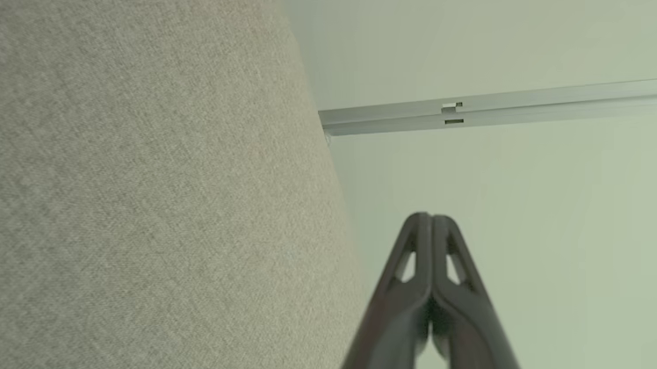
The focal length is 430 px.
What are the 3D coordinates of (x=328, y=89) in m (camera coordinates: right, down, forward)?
(0.004, -0.161, 0.747)

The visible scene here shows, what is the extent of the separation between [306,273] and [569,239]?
72.4cm

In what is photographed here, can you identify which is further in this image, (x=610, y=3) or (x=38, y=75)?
(x=610, y=3)

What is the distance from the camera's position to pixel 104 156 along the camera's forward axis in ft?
0.594

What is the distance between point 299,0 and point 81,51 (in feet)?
1.788

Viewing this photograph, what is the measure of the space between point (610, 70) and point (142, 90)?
0.667m

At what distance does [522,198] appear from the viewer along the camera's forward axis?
0.801 meters

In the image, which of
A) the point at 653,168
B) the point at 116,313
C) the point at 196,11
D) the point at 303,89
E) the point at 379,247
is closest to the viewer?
the point at 116,313

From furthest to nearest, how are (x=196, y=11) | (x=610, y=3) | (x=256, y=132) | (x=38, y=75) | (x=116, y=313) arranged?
(x=610, y=3), (x=256, y=132), (x=196, y=11), (x=116, y=313), (x=38, y=75)

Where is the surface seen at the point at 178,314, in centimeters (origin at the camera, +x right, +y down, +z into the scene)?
(-6.8, 6.0, 21.1)

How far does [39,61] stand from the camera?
16.2cm

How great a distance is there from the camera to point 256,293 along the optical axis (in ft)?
0.888

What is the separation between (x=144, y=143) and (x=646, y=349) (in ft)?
4.271

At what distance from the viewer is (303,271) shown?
33.5 centimetres

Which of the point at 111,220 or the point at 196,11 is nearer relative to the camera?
the point at 111,220

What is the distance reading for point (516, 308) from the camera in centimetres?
100.7

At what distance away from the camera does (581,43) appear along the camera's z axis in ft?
1.945

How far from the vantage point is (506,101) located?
2.242 ft

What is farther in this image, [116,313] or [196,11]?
[196,11]

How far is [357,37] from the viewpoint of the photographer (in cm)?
68.1

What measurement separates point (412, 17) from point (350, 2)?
0.093m

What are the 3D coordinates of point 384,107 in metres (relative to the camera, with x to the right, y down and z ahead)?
(0.098, -0.134, 0.749)

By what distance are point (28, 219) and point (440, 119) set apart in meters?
0.666
